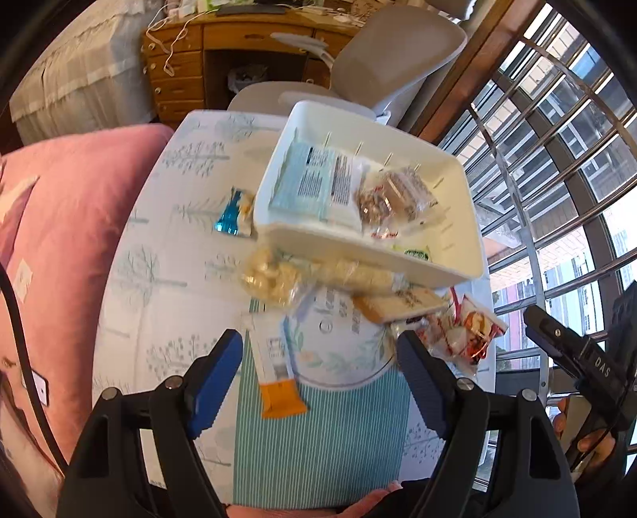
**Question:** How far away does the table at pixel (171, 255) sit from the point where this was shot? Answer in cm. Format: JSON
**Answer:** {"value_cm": 29.6}

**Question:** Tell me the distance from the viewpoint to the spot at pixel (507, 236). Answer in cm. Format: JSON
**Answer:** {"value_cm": 144.9}

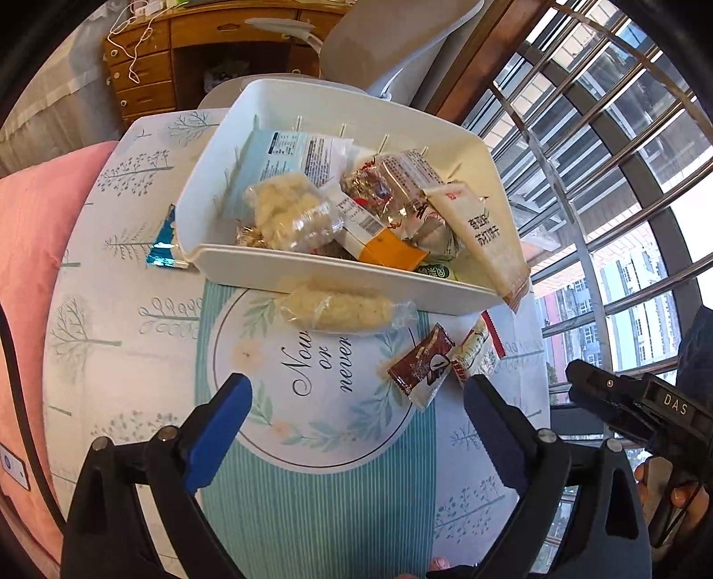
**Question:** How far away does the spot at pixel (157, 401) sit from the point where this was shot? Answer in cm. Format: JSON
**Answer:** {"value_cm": 19.0}

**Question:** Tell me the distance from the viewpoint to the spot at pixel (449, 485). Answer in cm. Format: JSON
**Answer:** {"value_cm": 23.6}

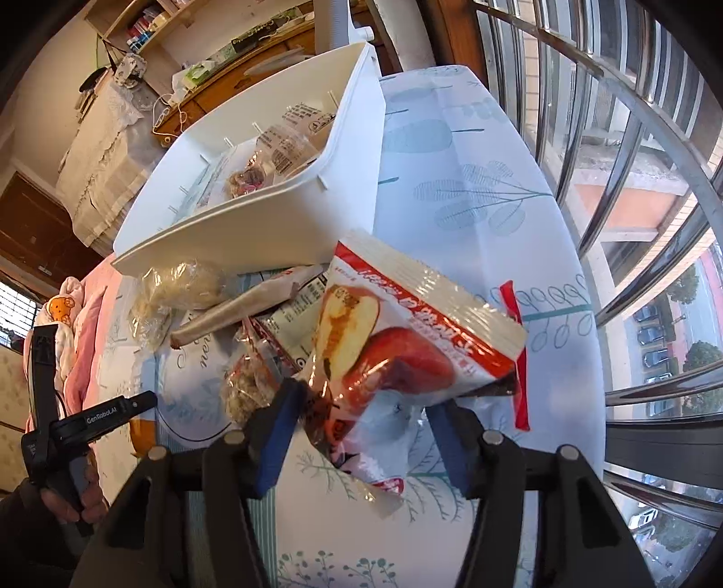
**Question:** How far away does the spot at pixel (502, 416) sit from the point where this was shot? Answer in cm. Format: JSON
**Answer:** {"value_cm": 13.2}

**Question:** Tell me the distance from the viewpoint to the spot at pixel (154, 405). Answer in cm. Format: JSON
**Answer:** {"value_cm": 22.2}

